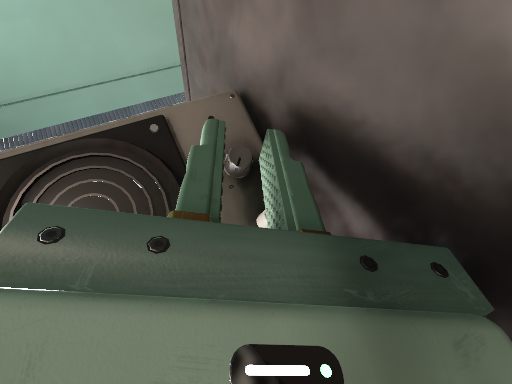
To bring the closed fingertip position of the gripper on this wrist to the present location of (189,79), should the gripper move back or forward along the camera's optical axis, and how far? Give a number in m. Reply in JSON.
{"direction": "forward", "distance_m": 0.172}

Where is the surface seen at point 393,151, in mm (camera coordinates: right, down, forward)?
(48, -14, 96)

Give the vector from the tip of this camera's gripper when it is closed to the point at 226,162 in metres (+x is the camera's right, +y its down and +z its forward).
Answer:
(-0.011, 0.010, 0.016)

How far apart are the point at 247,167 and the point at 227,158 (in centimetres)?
1.3

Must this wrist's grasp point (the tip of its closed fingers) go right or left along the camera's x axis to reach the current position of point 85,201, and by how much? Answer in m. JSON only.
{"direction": "left", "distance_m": 0.080}

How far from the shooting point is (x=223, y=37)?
19.0 cm

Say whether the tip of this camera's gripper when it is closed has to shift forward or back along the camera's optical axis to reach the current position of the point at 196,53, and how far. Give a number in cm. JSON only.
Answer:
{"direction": "forward", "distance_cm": 11.0}

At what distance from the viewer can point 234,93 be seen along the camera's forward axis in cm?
19.2

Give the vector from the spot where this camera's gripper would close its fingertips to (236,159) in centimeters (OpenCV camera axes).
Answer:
(-0.4, 0.9, 1.0)

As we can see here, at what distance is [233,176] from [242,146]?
0.067ft

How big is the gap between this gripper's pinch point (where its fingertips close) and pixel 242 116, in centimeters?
4.6

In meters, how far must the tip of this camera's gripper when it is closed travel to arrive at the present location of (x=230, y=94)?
0.06

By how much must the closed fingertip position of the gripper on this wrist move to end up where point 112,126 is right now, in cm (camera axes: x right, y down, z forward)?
(-8.1, -1.2, 1.7)

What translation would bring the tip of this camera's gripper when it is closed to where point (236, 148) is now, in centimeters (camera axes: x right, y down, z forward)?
(-0.5, 0.2, 1.2)

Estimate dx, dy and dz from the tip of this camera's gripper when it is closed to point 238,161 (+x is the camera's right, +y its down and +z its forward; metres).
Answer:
(-0.003, 0.010, 0.010)

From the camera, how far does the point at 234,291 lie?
0.05 metres

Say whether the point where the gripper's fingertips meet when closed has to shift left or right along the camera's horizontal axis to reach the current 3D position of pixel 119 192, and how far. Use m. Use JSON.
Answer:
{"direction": "left", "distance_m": 0.065}

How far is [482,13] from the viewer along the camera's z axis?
0.06m

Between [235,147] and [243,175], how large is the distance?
0.02 metres

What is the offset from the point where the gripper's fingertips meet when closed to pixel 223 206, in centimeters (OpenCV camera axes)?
(-1.3, 3.7, 1.8)
